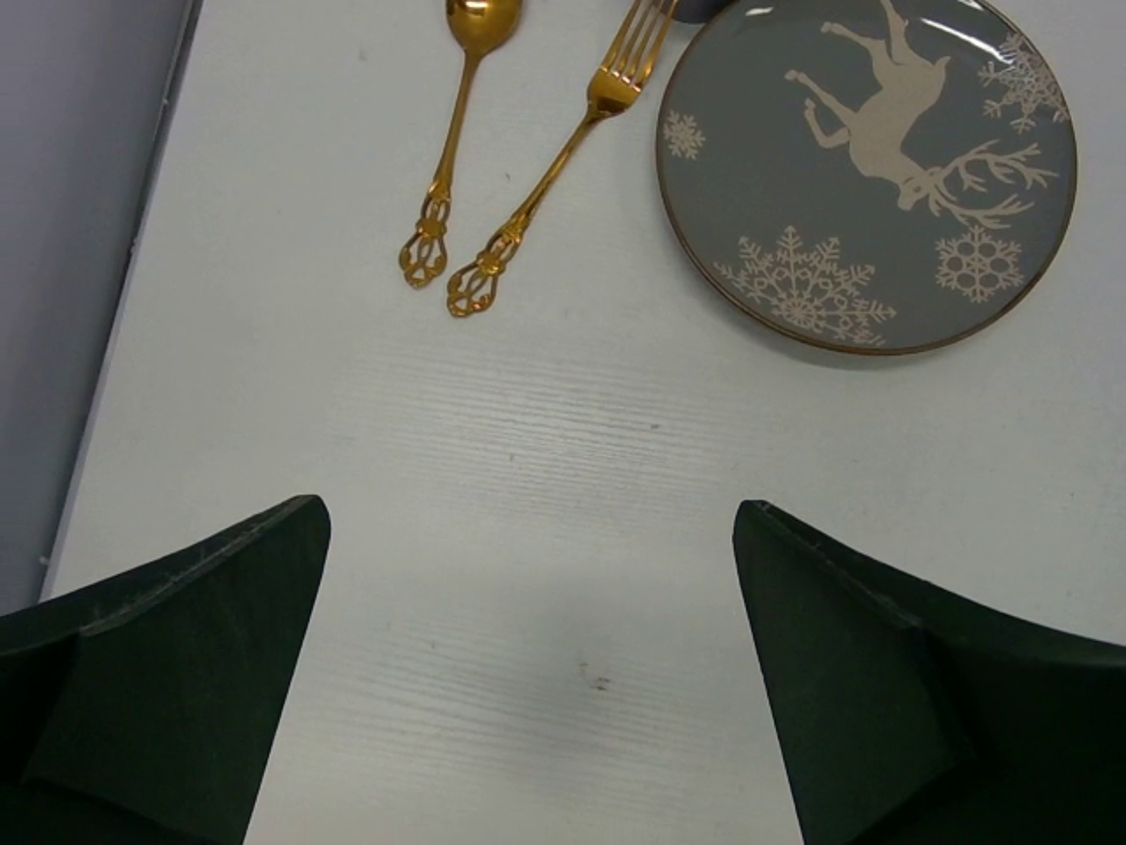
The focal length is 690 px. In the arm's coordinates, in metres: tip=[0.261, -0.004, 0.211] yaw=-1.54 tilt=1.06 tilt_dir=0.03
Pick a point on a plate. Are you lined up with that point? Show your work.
Plate: at (866, 157)
Going straight down, the gripper lands at: (548, 536)
Gap right in the picture ~ 0.169 m
Gap up in the picture ~ 0.198 m
Picture right, in the arm's axes = (cos(yaw), sin(yaw)) = (cos(-1.54), sin(-1.54)) = (0.031, -1.000)
Picture up, in the arm's axes = (-sin(yaw), cos(yaw)) = (1.000, 0.031)
Move = gap right * picture right + gap up * picture up = 0.169 * (0.031, -1.000) + 0.198 * (1.000, 0.031) = (0.203, -0.163) m
Target = tip + move = (0.261, -0.004) + (0.203, -0.163) = (0.464, -0.167) m
Distance to move = sqrt(0.203**2 + (-0.163)**2) = 0.260 m
Lined up (within 0.02 m)? 0.260 >= 0.02, so no
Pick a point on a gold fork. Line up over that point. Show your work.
Gold fork: at (620, 80)
Going straight down, the gripper lands at: (548, 536)
Gap right in the picture ~ 0.039 m
Gap up in the picture ~ 0.245 m
Picture right, in the arm's axes = (cos(yaw), sin(yaw)) = (cos(-1.54), sin(-1.54)) = (0.031, -1.000)
Picture up, in the arm's axes = (-sin(yaw), cos(yaw)) = (1.000, 0.031)
Move = gap right * picture right + gap up * picture up = 0.039 * (0.031, -1.000) + 0.245 * (1.000, 0.031) = (0.246, -0.031) m
Target = tip + move = (0.261, -0.004) + (0.246, -0.031) = (0.507, -0.035) m
Distance to move = sqrt(0.246**2 + (-0.031)**2) = 0.248 m
Already lined up (within 0.02 m)? 0.248 >= 0.02, so no
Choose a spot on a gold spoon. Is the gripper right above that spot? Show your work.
Gold spoon: at (479, 39)
Going straight down, the gripper lands at: (548, 536)
Gap right in the picture ~ -0.038 m
Gap up in the picture ~ 0.268 m
Picture right, in the arm's axes = (cos(yaw), sin(yaw)) = (cos(-1.54), sin(-1.54)) = (0.031, -1.000)
Picture up, in the arm's axes = (-sin(yaw), cos(yaw)) = (1.000, 0.031)
Move = gap right * picture right + gap up * picture up = -0.038 * (0.031, -1.000) + 0.268 * (1.000, 0.031) = (0.267, 0.046) m
Target = tip + move = (0.261, -0.004) + (0.267, 0.046) = (0.528, 0.042) m
Distance to move = sqrt(0.267**2 + 0.046**2) = 0.271 m
Lined up (within 0.02 m)? 0.271 >= 0.02, so no
